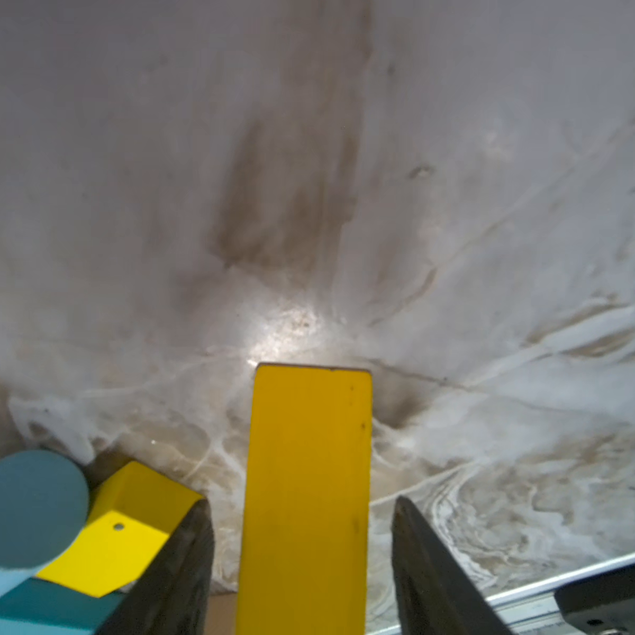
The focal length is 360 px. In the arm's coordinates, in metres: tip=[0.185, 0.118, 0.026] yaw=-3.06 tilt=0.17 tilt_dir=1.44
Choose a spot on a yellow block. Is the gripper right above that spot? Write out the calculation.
Yellow block: pixel (302, 583)
Spot straight below the gripper: (305, 518)
Offset right in the image ≈ 0.000 m
Offset up in the image ≈ 0.007 m (as if seen from straight overhead; perspective puts the point's pixel below the landing spot)
Image right, in the arm's axes = (cos(yaw), sin(yaw)) = (cos(-3.06), sin(-3.06)) = (-0.997, -0.082)
Image up, in the arm's axes = (-sin(yaw), cos(yaw)) = (0.082, -0.997)
Move = offset right × image right + offset up × image up = 0.000 × (-0.997, -0.082) + 0.007 × (0.082, -0.997) = (0.001, -0.007) m
Target = tip + move = (0.185, 0.118) + (0.001, -0.007) = (0.186, 0.111) m
Distance to move = √(0.001² + (-0.007)²) = 0.007 m
Lined up (within 0.02 m)? 0.007 < 0.02, so yes
